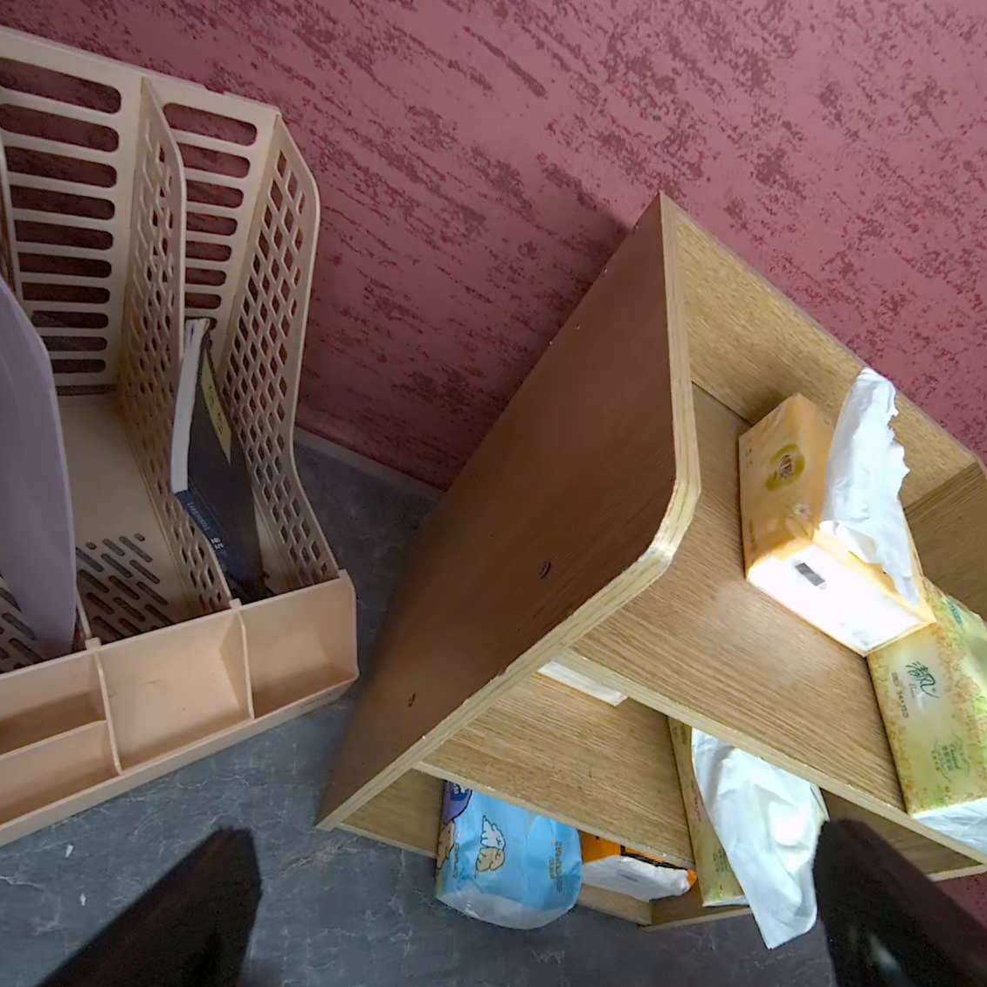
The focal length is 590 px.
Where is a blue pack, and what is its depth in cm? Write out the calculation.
Location: (506, 879)
Edge pixels: (438, 841), (578, 893)
Apparent size = √((578 - 438)² + (893 - 841)²) = 149 px
Physical size ≈ 11.7 cm
Depth = focal length · physical size / apparent size = 590 · 11.7 / 149 = 46.3 cm
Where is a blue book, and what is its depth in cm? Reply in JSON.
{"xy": [197, 486], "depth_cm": 36.3}
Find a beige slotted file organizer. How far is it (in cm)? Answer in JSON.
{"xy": [133, 190], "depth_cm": 39.3}
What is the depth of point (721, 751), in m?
0.386
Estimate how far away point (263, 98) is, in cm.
42.3
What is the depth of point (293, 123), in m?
0.435
